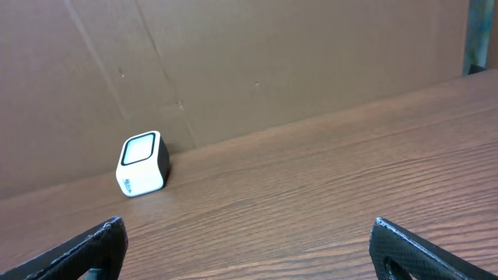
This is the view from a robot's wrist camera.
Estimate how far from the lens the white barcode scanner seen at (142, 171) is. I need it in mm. I'd say 504 millimeters.
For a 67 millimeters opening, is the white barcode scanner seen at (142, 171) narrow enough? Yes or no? no
